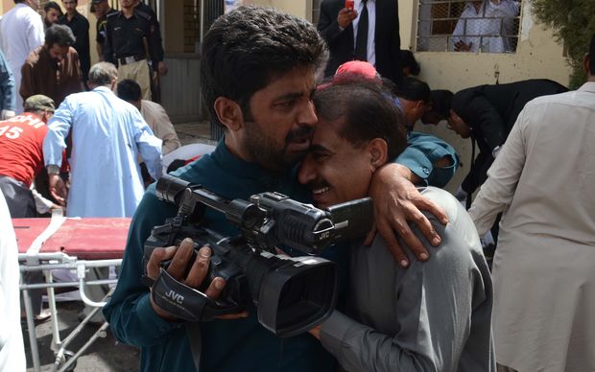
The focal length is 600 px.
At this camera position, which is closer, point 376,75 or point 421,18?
point 376,75

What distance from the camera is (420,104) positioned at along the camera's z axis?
4.54m

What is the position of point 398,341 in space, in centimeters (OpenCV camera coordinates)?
(22, 34, 128)

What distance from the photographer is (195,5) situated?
34.8 feet

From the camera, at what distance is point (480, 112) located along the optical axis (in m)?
4.06

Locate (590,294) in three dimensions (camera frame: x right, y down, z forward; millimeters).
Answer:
(1301, 483, 2648)

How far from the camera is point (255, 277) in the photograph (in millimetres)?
1096

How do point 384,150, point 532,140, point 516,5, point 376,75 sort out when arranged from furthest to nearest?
1. point 516,5
2. point 532,140
3. point 376,75
4. point 384,150

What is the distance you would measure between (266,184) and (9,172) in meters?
3.29

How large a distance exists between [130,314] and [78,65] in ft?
19.6

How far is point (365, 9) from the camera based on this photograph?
4.42 m

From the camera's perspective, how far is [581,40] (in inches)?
141

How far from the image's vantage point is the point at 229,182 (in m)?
1.45

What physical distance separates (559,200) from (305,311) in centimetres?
179

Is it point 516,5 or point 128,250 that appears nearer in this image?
point 128,250

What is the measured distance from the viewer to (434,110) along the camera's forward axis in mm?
4852

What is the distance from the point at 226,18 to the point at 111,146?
3181mm

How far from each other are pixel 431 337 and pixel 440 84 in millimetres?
4525

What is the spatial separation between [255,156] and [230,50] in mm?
255

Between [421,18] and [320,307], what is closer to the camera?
[320,307]

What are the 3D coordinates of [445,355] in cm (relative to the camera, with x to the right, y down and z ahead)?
(32, 36, 128)

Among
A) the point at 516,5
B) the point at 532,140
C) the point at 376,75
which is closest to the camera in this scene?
the point at 376,75

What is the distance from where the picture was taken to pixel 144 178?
516cm
